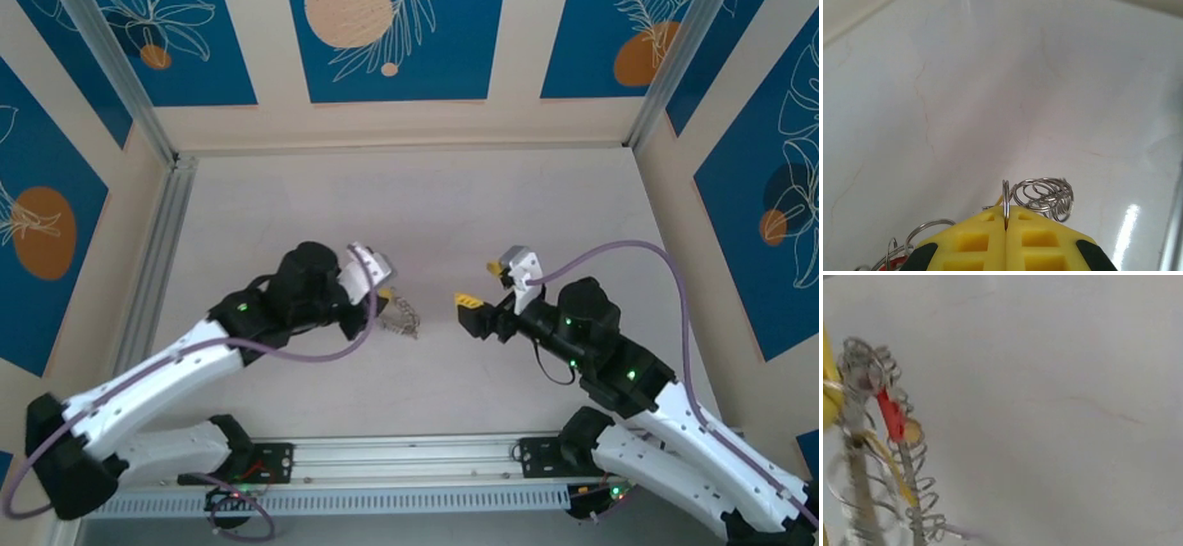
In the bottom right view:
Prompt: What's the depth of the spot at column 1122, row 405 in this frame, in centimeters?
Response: 50.9 centimeters

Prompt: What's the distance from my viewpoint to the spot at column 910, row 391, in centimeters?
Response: 55.4 centimeters

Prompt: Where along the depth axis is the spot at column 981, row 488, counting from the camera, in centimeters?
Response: 46.2 centimeters

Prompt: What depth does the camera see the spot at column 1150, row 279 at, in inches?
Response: 25.6 inches

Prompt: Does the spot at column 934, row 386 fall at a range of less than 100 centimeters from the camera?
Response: Yes

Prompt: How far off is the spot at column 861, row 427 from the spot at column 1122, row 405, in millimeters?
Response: 330 millimeters

